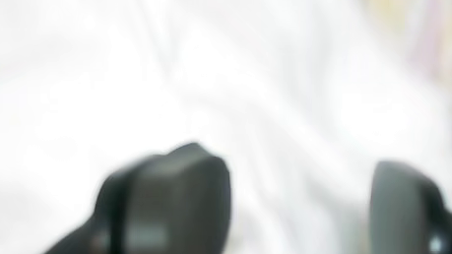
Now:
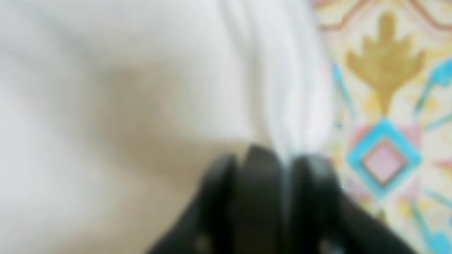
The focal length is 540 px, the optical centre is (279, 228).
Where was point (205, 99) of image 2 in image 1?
out of view
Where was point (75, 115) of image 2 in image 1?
out of view
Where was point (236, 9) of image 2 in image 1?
out of view
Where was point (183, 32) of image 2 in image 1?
out of view
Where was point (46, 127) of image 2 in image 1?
out of view
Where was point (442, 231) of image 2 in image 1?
out of view
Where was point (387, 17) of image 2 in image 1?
out of view
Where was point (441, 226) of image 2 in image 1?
out of view
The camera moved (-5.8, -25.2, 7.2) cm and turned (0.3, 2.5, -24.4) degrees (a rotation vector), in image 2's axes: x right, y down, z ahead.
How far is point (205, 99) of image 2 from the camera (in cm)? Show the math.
Same point in image 1: out of view, so can't triangulate
Depth ~ 11.4 cm
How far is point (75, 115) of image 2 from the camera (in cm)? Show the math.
Same point in image 1: out of view, so can't triangulate
Depth ~ 11.7 cm
